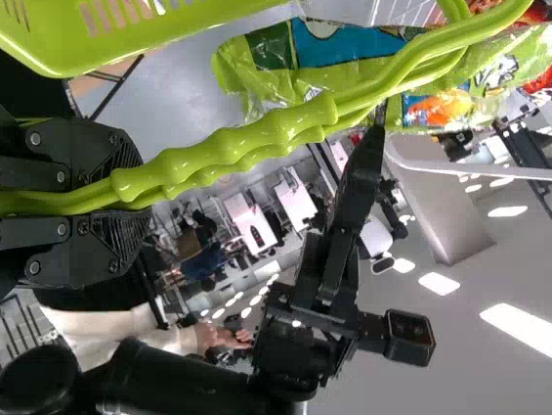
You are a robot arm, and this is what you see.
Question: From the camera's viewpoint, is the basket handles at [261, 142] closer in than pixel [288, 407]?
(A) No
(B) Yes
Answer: B

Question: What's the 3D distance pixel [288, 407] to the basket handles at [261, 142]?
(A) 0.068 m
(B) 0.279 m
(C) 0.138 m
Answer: B

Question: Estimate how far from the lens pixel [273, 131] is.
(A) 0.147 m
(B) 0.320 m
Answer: A

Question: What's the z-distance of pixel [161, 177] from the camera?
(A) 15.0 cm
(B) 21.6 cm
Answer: A

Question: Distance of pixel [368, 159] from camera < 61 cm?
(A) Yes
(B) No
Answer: A

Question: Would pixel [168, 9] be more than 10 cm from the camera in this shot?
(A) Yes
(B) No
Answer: A

